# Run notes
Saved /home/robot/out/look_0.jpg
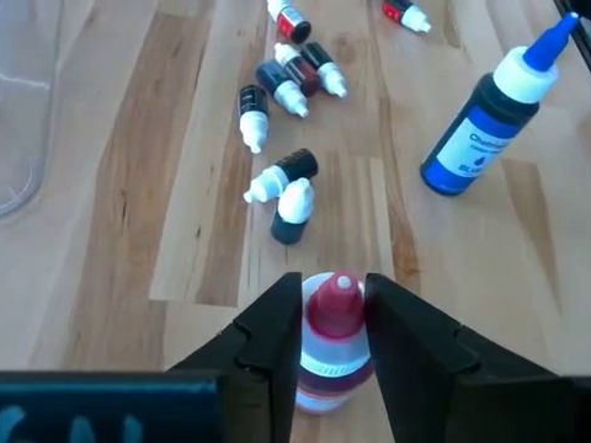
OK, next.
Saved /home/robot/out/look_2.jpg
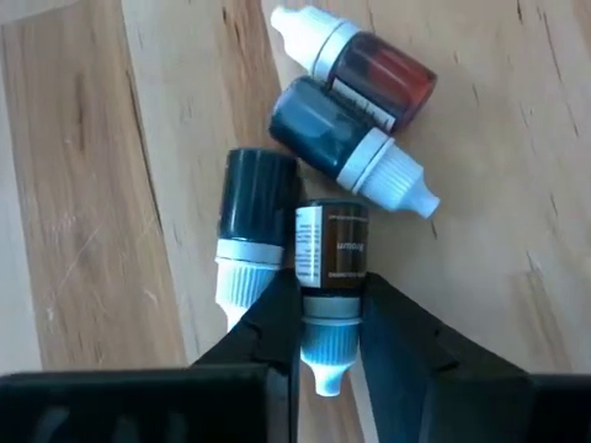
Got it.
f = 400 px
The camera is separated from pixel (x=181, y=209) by 11.8 cm.
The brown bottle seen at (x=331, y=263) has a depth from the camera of 8.9 cm.
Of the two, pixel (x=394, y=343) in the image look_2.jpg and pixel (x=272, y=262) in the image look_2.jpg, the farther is pixel (x=272, y=262) in the image look_2.jpg.
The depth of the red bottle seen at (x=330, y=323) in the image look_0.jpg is 10.3 cm.
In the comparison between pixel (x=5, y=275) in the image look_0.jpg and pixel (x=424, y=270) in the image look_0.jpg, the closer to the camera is pixel (x=5, y=275) in the image look_0.jpg.
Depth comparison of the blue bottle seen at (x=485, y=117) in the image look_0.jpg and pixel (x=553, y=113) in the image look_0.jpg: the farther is pixel (x=553, y=113) in the image look_0.jpg.
